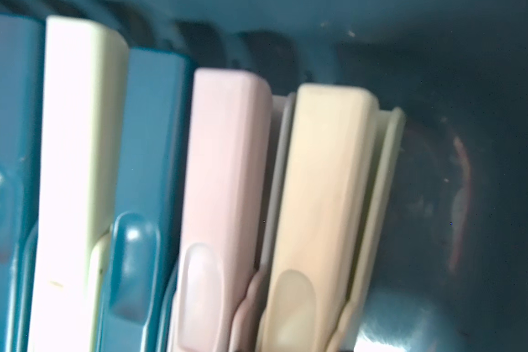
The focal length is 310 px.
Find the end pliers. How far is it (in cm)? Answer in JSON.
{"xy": [319, 214], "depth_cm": 8.6}
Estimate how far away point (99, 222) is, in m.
0.11
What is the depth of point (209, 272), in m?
0.10
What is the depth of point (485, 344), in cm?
11.4
